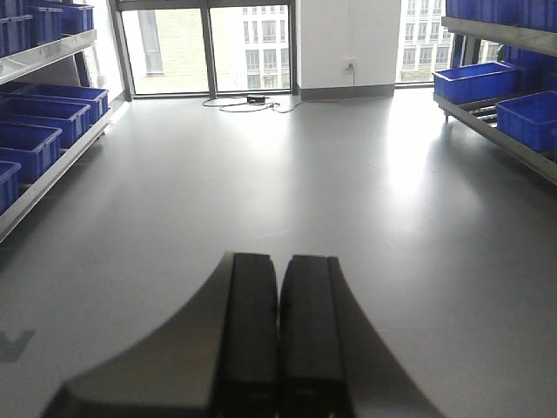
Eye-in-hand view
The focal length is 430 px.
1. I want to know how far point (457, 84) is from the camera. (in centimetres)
287.7 centimetres.
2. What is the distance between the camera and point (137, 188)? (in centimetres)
235.8 centimetres.
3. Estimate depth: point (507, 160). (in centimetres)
252.3 centimetres.
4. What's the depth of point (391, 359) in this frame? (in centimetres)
8.8 centimetres.
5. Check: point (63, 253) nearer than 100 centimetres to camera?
No.
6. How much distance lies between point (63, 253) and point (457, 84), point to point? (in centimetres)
255.3 centimetres.
